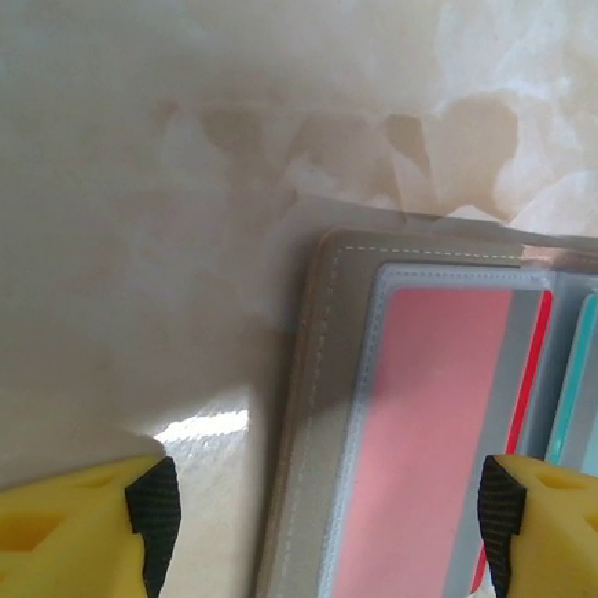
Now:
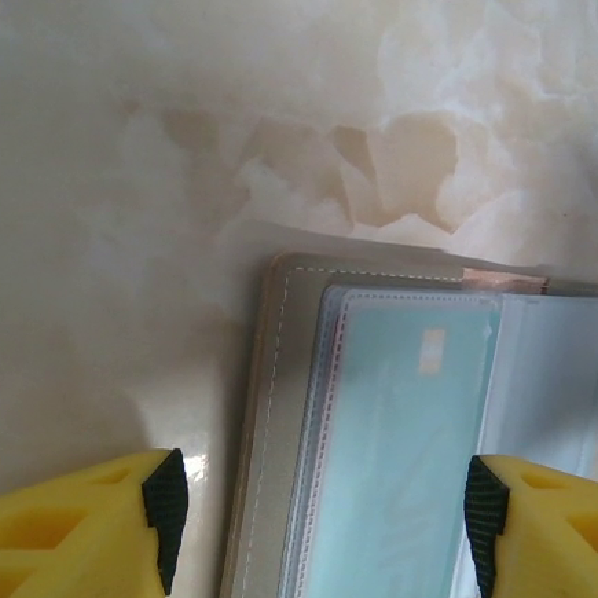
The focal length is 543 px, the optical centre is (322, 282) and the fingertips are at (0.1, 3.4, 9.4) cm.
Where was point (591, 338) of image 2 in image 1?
out of view
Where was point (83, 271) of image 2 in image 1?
[122, 290]
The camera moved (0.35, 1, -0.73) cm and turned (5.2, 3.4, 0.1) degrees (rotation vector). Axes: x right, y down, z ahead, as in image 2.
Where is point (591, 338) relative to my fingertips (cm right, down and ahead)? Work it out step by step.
Same point in image 1: out of view, so can't triangulate
Depth by eye ≈ 17.8 cm
Right of the camera = (x - centre x) * depth / focal length = (591 - 322) * 17.8 / 543 = 8.8 cm
Down from the camera = (y - centre y) * depth / focal length = (338 - 282) * 17.8 / 543 = 1.8 cm
From the fingertips = (right, down, depth) - fingertips = (8.8, 1.8, 17.8) - (0.1, 3.4, 9.4) = (8.7, -1.6, 8.4) cm
If I closed now, would that point be between the fingertips? no
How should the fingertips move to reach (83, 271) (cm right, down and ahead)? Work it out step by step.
Same point in image 1: (122, 290)
Lens distortion: small
With the camera's turn undone = (122, 290) rotated by (-5.2, -3.4, -0.1) degrees = (83, 341)
Shift in y = 341 - 271 = 70 px
Pixels from centre = 341 - 282 = 59 px
Depth = (focal length * move down - pixels from centre * move ahead) / shift = (543 * 1 - 59 * (-0.73)) / 70 = (543 - (-43.07)) / 70 = 586.07 / 70 = 8.4 cm
Right of the camera = (x - centre x) * depth / focal length = (83 - 322) * 8.4 / 543 = -3.7 cm
Down from the camera = (y - centre y) * depth / focal length = (271 - 282) * 8.4 / 543 = -0.2 cm
From the fingertips = (right, down, depth) - fingertips = (-3.7, -0.2, 8.4) - (0.1, 3.4, 9.4) = (-3.8, -3.6, -1.0) cm
If I closed now, would that point be between the fingertips? no
